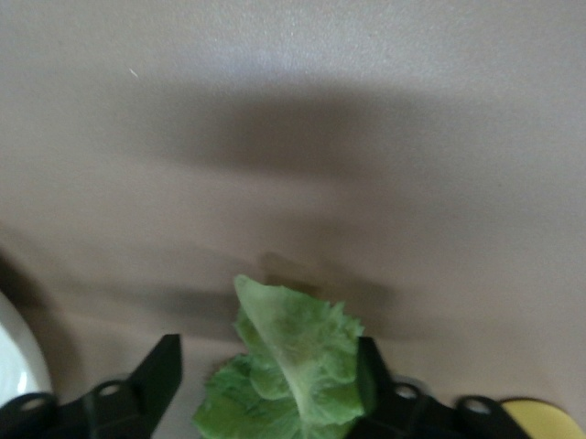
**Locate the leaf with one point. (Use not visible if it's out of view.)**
(288, 366)

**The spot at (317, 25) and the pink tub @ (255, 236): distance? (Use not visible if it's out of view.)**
not visible

